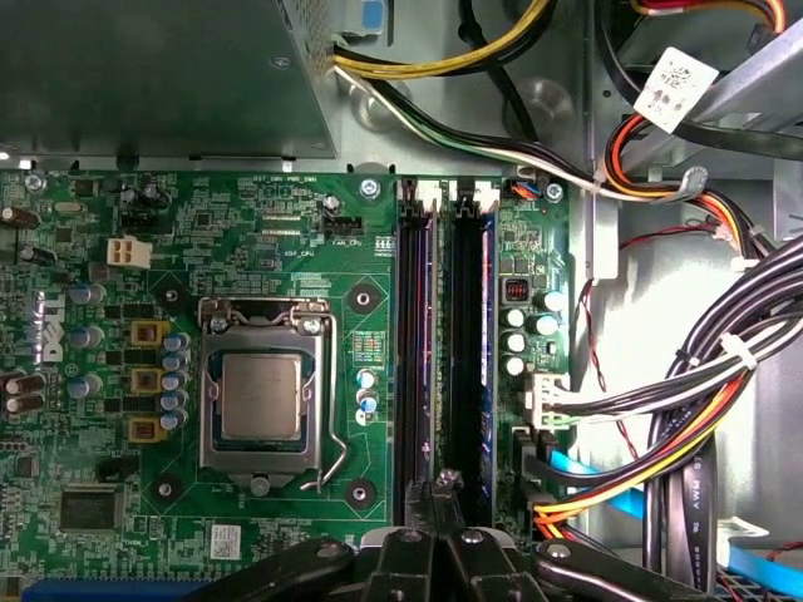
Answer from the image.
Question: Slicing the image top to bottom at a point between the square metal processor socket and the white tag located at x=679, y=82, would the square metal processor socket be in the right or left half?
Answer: left

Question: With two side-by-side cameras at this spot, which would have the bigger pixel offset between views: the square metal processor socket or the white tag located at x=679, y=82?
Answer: the white tag

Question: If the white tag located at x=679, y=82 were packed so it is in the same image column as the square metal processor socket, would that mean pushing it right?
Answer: no

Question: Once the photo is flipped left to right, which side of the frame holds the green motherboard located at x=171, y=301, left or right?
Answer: right

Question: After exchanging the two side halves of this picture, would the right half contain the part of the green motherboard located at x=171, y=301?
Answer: yes

